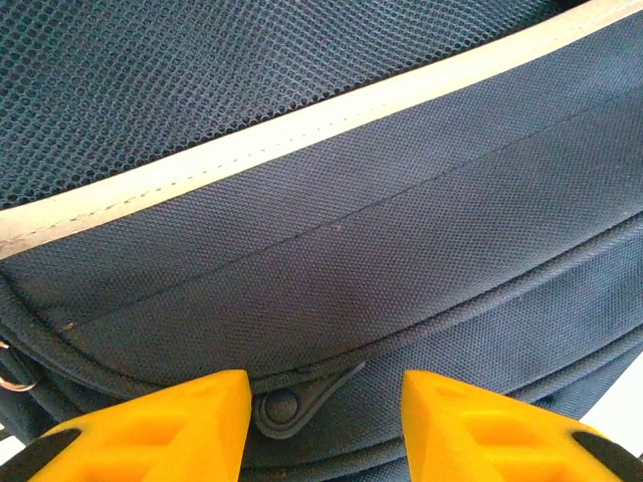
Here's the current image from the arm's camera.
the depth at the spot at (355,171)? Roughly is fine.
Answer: 10 cm
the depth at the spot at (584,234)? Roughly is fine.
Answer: 10 cm
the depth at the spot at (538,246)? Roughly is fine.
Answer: 10 cm
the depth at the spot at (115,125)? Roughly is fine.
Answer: 9 cm
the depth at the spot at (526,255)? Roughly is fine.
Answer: 10 cm
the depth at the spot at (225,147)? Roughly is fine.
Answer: 9 cm
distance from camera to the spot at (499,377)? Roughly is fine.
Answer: 10 cm
